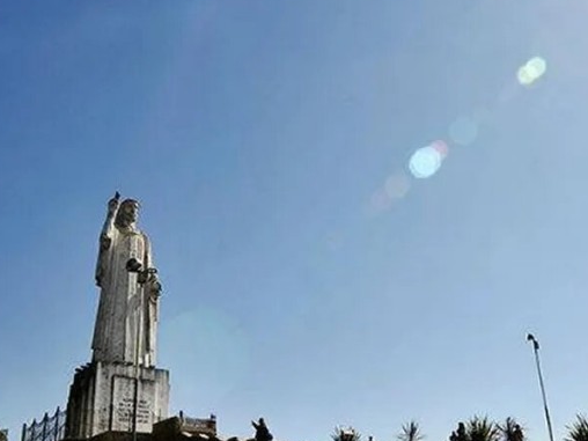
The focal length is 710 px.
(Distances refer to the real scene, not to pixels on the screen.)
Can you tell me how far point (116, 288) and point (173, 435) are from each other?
964 cm

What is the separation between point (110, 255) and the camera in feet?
129

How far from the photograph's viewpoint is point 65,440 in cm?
3299

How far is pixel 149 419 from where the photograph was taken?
1354 inches

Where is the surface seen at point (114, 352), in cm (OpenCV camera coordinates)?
(-863, 644, 3655)

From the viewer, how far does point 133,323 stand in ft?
124

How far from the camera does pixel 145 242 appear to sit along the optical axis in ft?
134

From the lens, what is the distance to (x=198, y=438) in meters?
30.9

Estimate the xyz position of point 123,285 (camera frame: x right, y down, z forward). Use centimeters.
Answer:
(-868, 336, 3864)

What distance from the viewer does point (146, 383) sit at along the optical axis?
35877 millimetres

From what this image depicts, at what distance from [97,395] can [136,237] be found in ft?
31.1

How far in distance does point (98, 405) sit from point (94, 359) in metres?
3.57

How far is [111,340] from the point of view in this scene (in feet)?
121

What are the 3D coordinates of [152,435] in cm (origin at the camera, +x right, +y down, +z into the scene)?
(-618, 960, 3320)

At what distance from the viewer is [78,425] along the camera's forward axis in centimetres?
3320
